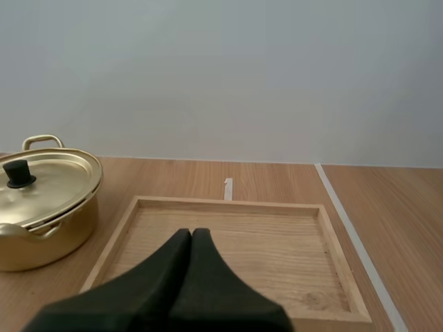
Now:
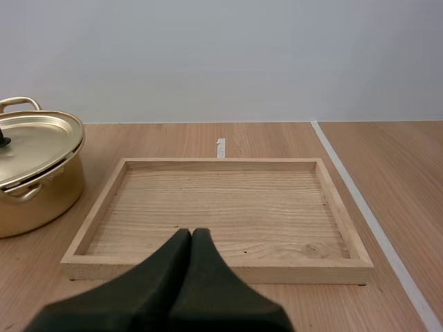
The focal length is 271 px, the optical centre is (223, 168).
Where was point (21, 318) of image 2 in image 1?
out of view
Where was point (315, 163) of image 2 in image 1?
[317, 209]
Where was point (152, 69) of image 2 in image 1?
[167, 111]
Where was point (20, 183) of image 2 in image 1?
[43, 223]
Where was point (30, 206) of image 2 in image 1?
[49, 243]
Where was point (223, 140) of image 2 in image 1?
[231, 179]
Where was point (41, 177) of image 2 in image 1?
[63, 216]
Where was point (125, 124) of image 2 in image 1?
[138, 159]
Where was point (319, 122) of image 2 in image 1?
[323, 165]
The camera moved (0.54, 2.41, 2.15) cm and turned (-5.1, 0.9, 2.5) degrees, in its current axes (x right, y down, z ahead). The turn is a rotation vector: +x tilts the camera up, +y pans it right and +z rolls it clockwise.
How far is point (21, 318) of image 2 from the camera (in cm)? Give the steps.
In image 1: out of view, so can't triangulate
Depth ≈ 21.3 cm
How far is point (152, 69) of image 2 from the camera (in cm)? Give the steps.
In image 1: (167, 111)
Lens distortion: small
With the camera's turn undone = (167, 111) rotated by (5.1, -0.9, -2.5) degrees = (158, 88)
Shift in y = 88 − 69 = 19 px
Pixels from centre = 88 − 168 = -80 px
Depth = (focal length × move down − pixels from centre × move ahead) / shift = (271 × 2.41 − (-80) × 2.15) / 19 = (653.11 − (-172)) / 19 = 825.11 / 19 = 43.4 cm
